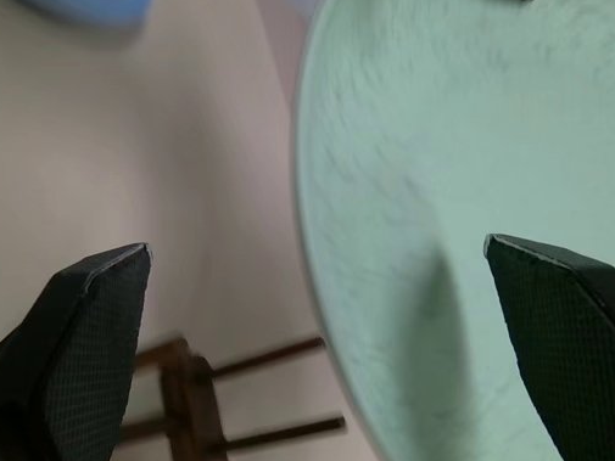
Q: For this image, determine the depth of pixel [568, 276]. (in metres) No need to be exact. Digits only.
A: 0.08
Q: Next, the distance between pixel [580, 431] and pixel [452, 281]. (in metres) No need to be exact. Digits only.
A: 0.05
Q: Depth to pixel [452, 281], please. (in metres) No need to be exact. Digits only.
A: 0.12
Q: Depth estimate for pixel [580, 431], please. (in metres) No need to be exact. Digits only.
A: 0.08
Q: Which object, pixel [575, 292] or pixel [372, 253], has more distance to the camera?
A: pixel [372, 253]
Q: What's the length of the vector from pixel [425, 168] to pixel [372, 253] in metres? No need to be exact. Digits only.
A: 0.03
